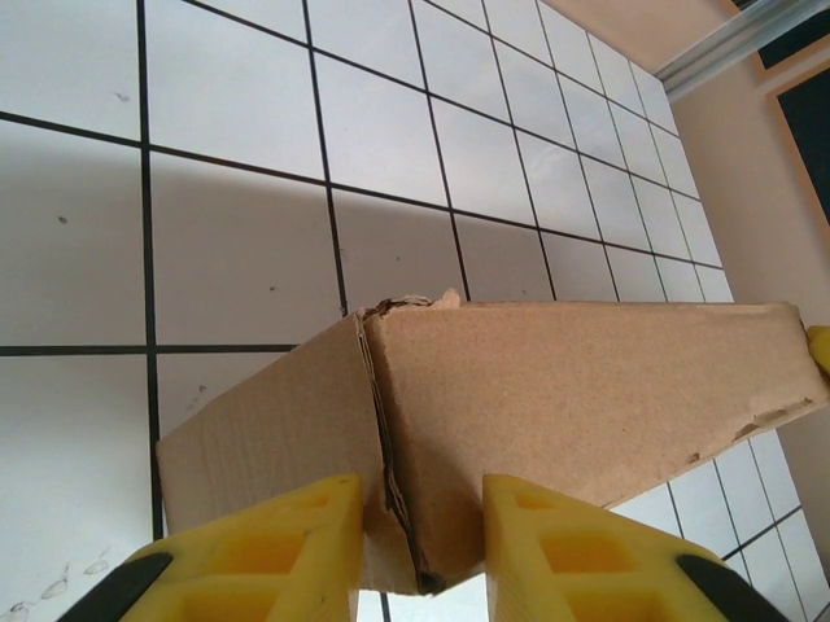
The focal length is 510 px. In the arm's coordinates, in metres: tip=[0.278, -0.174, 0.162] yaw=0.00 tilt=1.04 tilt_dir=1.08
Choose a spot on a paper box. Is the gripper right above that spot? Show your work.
Paper box: at (582, 388)
Spot straight below the gripper: (420, 500)
Error right in the picture ≈ 0.049 m
Error up in the picture ≈ 0.028 m
Picture right, in the arm's axes = (cos(yaw), sin(yaw)) = (cos(0.00), sin(0.00)) = (1.000, 0.000)
Picture up, in the arm's axes = (-sin(yaw), cos(yaw)) = (0.000, 1.000)
Move = error right × picture right + error up × picture up = 0.049 × (1.000, 0.000) + 0.028 × (0.000, 1.000) = (0.049, 0.028) m
Goal = tip + move = (0.278, -0.174) + (0.049, 0.028) = (0.327, -0.146) m
Distance to move = √(0.049² + 0.028²) = 0.056 m
Lined up (within 0.02 m)? 0.056 ≥ 0.02, so no
